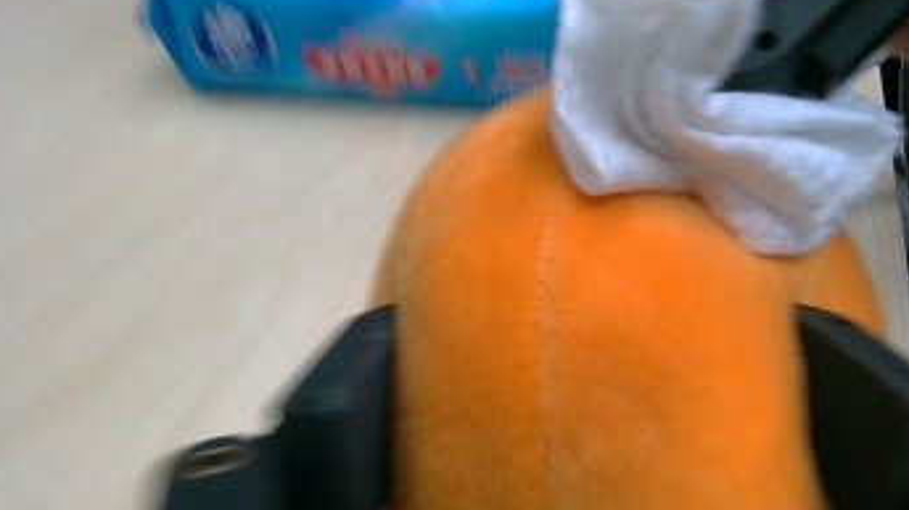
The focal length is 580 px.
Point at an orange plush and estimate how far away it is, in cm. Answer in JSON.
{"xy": [609, 495], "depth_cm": 6.8}
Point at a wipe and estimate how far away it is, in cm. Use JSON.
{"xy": [780, 159], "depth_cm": 8.1}
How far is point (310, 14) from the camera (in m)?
0.246
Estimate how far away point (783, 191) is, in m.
0.085
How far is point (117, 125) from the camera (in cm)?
25.9
